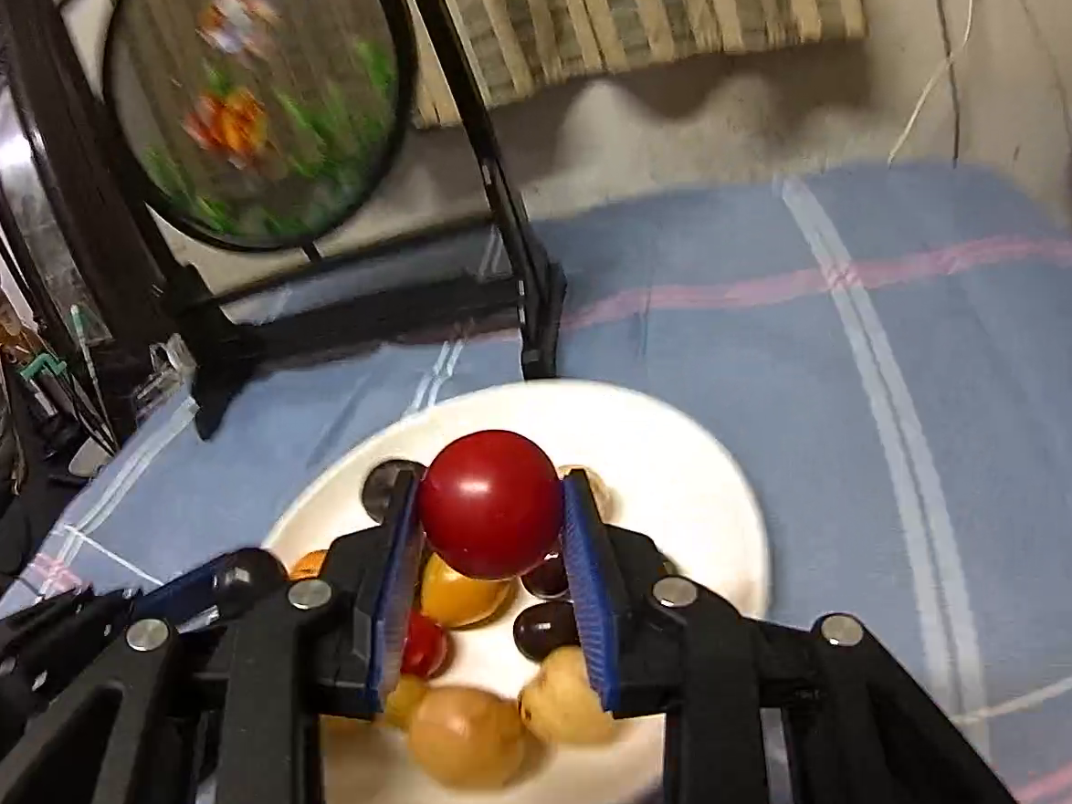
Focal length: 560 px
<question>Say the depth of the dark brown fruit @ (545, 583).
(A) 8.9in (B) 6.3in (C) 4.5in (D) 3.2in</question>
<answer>A</answer>
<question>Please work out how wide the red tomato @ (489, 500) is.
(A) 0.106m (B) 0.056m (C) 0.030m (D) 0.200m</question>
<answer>C</answer>
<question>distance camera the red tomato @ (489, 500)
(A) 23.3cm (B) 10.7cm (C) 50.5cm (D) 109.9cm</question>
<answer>B</answer>
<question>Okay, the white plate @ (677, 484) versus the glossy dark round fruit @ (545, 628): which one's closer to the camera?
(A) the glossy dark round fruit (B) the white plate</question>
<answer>A</answer>
